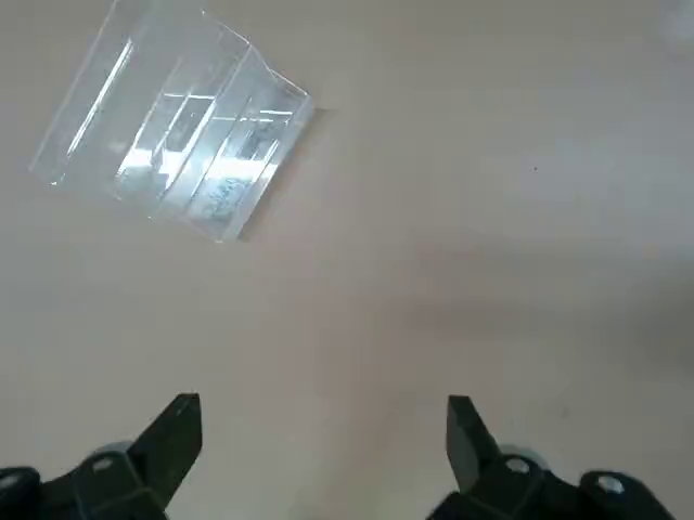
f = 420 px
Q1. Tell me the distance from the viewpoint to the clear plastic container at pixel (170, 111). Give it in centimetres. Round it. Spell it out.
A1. fifty-nine centimetres

